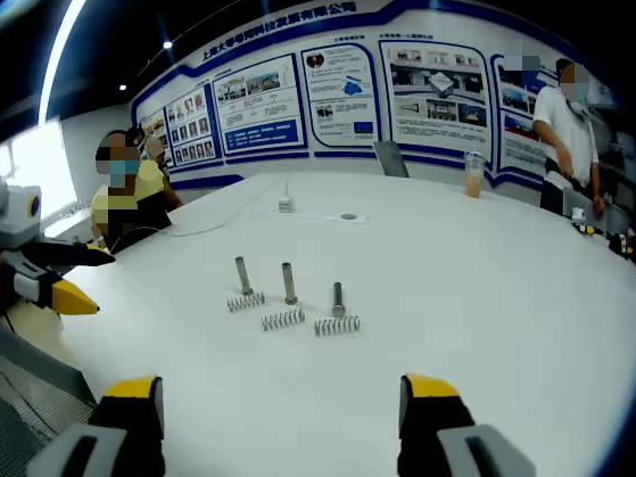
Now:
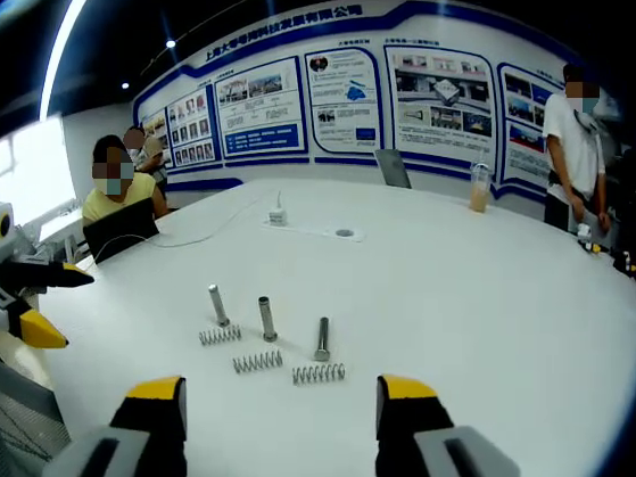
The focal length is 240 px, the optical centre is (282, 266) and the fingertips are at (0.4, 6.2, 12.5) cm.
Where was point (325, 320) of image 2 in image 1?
[338, 284]
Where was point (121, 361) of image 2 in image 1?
[142, 334]
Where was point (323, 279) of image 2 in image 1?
[333, 254]
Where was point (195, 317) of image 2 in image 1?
[219, 289]
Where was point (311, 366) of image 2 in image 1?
[330, 318]
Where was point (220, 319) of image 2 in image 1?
[244, 288]
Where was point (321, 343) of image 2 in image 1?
[337, 301]
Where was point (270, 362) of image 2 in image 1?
[294, 318]
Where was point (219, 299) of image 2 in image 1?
[243, 269]
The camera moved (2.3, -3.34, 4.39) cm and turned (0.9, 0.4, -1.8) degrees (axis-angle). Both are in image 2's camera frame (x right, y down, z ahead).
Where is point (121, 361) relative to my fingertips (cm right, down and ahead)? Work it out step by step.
Match in image 1: (142, 334)
Lens distortion: too large to triangulate
Estimated depth ≈ 24.7 cm
Right of the camera ≈ -21.4 cm
Down from the camera ≈ 12.6 cm
From the fingertips = (right, down, depth) - fingertips = (-21.4, 12.6, 24.7) - (0.4, 6.2, 12.5) = (-21.8, 6.4, 12.2) cm
If I closed now, would that point be between the fingertips? no
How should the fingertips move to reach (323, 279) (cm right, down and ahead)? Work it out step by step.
Match in image 1: (333, 254)
Lens distortion: small
With the camera's turn undone = (333, 254) rotated by (-0.9, -0.4, 1.8) degrees = (332, 259)
Disparity in y = 259 - 279 = -20 px
Pixels from centre = 259 - 266 = -7 px
Depth = (focal length × move down - pixels from centre × move ahead) / disparity = (240 × (-3.34) - (-7) × 4.39) / (-20) = (-801.6 - (-30.73)) / (-20) = -770.87 / (-20) = 38.5 cm
Right of the camera = (x - centre x) × depth / focal length = (323 - 282) × 38.5 / 240 = 6.6 cm
Down from the camera = (y - centre y) × depth / focal length = (279 - 266) × 38.5 / 240 = 2.1 cm
From the fingertips = (right, down, depth) - fingertips = (6.6, 2.1, 38.5) - (0.4, 6.2, 12.5) = (6.2, -4.1, 26.0) cm
If I closed now, would that point be between the fingertips? no
